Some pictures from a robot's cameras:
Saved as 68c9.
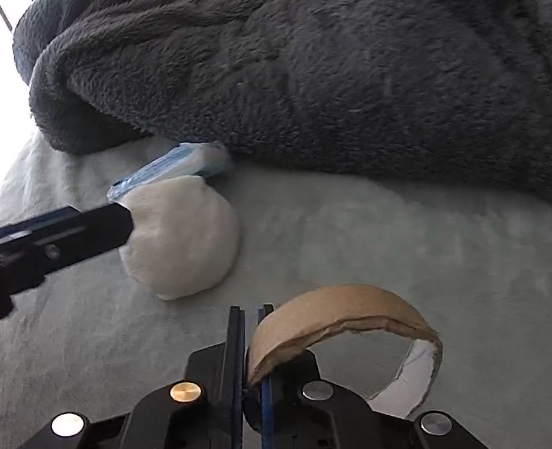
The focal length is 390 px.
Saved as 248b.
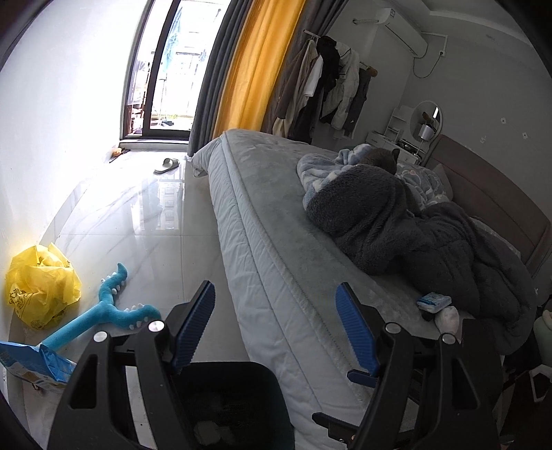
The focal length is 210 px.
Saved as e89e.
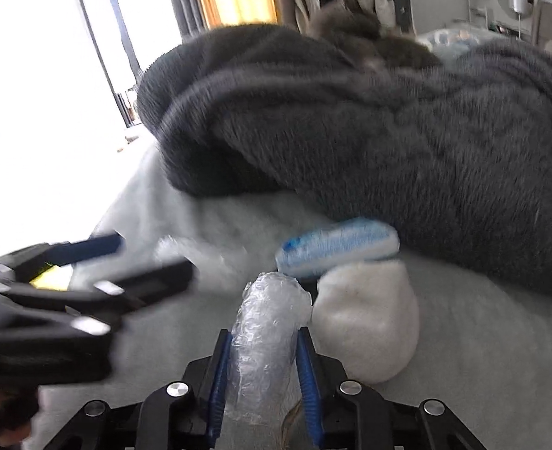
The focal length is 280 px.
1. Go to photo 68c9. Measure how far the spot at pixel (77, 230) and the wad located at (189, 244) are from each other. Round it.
approx. 7 cm
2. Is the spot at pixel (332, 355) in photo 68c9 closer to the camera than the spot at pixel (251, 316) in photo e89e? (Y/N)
N
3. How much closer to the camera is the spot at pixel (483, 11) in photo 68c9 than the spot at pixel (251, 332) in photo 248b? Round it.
21 cm
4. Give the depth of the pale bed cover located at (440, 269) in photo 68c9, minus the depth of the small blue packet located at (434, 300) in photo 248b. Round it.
-15 cm
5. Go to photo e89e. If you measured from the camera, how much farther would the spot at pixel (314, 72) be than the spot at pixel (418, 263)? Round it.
approx. 6 cm
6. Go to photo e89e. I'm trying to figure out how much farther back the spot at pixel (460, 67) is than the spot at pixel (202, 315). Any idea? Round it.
approx. 5 cm
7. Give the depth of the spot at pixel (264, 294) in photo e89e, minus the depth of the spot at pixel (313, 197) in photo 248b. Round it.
-29 cm
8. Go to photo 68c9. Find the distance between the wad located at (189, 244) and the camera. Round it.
approx. 19 cm
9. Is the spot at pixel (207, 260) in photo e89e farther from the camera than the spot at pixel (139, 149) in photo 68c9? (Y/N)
N
